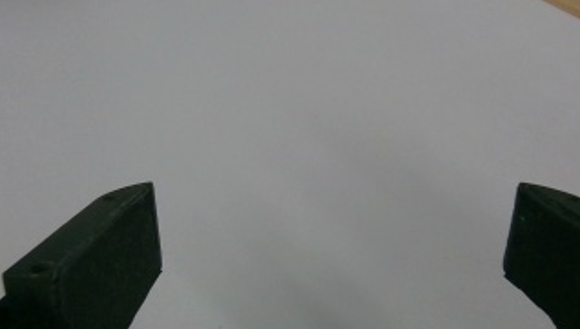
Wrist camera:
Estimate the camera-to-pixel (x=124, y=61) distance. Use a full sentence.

From where the picture was taken, pixel (x=124, y=61) is about 246 millimetres away.

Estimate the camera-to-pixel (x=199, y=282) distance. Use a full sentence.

From where the picture was taken, pixel (x=199, y=282) is about 165 millimetres away.

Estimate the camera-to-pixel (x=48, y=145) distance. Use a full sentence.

From where the picture was taken, pixel (x=48, y=145) is about 203 millimetres away.

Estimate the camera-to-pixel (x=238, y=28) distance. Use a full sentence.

From where the picture was taken, pixel (x=238, y=28) is about 276 millimetres away.

